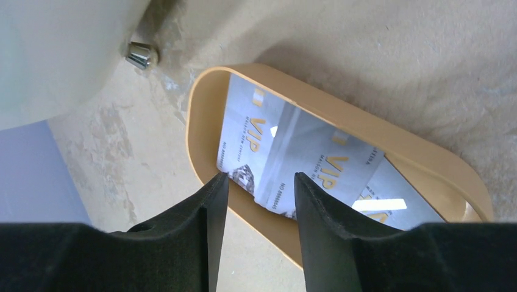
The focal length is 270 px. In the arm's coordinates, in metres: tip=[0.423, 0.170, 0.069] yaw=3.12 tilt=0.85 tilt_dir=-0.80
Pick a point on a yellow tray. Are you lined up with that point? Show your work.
Yellow tray: pixel (447, 182)
Where the gripper would land if it went straight down: (285, 164)
Offset right in the picture ≈ 0.086 m
Offset up in the picture ≈ 0.018 m (measured parallel to the ground, though from here the point appears below the landing spot)
Picture right, in the arm's axes = (cos(yaw), sin(yaw)) = (cos(3.12), sin(3.12)) = (-1.000, 0.022)
Picture up, in the arm's axes = (-sin(yaw), cos(yaw)) = (-0.022, -1.000)
Move = offset right · picture right + offset up · picture up = 0.086 · (-1.000, 0.022) + 0.018 · (-0.022, -1.000) = (-0.086, -0.016) m
Goal = tip + move = (0.423, 0.170) + (-0.086, -0.016) = (0.337, 0.154) m
Distance to move = √((-0.086)² + (-0.016)²) = 0.087 m
Lined up (within 0.02 m)? 0.087 ≥ 0.02, so no
